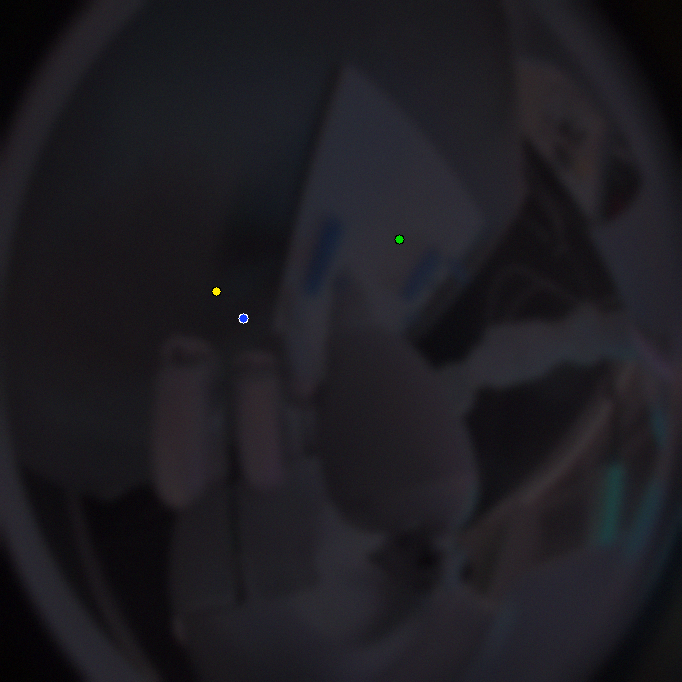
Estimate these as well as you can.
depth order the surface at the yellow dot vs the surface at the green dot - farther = surface at the green dot
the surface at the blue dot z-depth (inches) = 5
